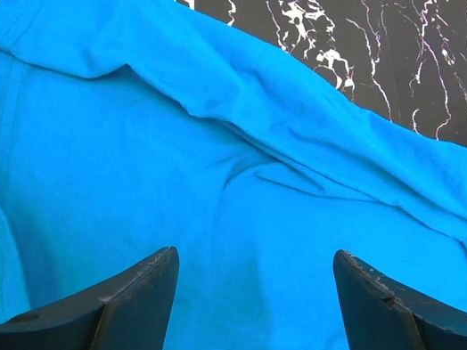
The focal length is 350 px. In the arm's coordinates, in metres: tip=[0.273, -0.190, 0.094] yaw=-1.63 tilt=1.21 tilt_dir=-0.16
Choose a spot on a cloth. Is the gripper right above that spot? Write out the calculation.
Cloth: pixel (143, 128)
Spot straight below the gripper: (220, 286)
Gap right in the picture ≈ -0.060 m
Gap up in the picture ≈ 0.103 m
Picture right, in the arm's axes = (cos(yaw), sin(yaw)) = (cos(-1.63), sin(-1.63)) = (-0.059, -0.998)
Picture up, in the arm's axes = (-sin(yaw), cos(yaw)) = (0.998, -0.059)
Move = gap right · picture right + gap up · picture up = -0.060 · (-0.059, -0.998) + 0.103 · (0.998, -0.059) = (0.106, 0.054) m
New position = tip + move = (0.273, -0.190) + (0.106, 0.054) = (0.379, -0.136) m
Length of the move = √(0.106² + 0.054²) = 0.119 m
Lined up (within 0.02 m)? 0.119 ≥ 0.02, so no
